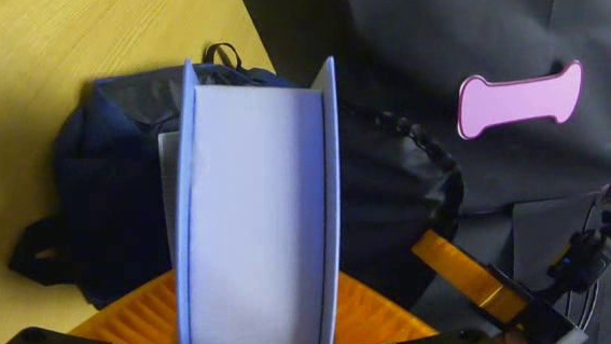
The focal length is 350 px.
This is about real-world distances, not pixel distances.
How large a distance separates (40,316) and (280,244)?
0.934ft

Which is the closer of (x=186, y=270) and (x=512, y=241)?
(x=186, y=270)

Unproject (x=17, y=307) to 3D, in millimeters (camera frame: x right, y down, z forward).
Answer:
(-229, 146, 190)

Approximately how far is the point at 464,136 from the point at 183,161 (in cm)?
72.8

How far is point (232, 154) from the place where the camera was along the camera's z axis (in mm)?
90

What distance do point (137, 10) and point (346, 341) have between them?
0.36m

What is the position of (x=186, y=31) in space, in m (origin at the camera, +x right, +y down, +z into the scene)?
(-0.146, -0.196, 0.373)

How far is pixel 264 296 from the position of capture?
0.09m

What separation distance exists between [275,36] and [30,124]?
0.46 metres

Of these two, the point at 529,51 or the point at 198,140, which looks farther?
the point at 529,51

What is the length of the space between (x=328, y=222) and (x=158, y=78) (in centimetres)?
24.7

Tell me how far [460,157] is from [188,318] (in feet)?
2.63

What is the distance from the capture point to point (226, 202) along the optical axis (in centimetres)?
8.9

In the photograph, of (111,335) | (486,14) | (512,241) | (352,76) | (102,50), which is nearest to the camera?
(111,335)

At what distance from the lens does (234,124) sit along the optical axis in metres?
0.09

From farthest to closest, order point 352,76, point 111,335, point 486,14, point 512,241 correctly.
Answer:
point 512,241
point 352,76
point 486,14
point 111,335

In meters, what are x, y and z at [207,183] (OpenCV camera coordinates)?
(-0.026, 0.004, 0.088)

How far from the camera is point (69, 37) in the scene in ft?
0.70

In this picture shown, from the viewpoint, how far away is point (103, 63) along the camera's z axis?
0.26 meters

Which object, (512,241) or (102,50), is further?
(512,241)

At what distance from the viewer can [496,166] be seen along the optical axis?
0.79 meters

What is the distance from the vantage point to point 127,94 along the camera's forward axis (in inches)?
9.81

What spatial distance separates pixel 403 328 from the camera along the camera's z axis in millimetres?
94
